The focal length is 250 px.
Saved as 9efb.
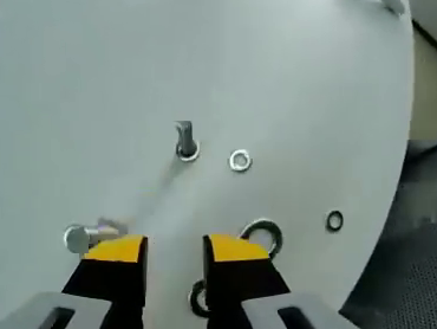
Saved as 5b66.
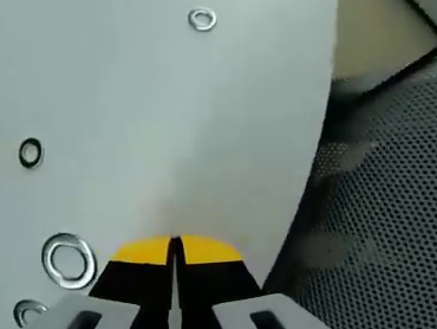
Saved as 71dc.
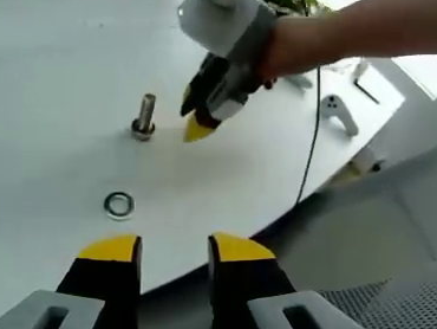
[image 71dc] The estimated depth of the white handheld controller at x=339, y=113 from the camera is 58.9 centimetres.
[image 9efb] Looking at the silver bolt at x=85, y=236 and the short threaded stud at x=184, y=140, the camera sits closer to the silver bolt.
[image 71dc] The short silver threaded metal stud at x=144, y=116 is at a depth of 32.1 centimetres.
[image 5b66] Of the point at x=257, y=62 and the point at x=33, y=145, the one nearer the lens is the point at x=33, y=145.
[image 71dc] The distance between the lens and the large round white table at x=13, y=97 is 28.7 centimetres.
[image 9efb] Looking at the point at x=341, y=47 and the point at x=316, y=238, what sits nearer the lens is the point at x=316, y=238.
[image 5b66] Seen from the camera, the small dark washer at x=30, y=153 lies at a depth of 12.3 centimetres.
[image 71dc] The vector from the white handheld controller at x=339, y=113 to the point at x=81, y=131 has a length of 58.4 centimetres.
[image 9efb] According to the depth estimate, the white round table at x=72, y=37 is 23.4 centimetres from the camera.
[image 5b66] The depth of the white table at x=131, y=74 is 14.0 centimetres.
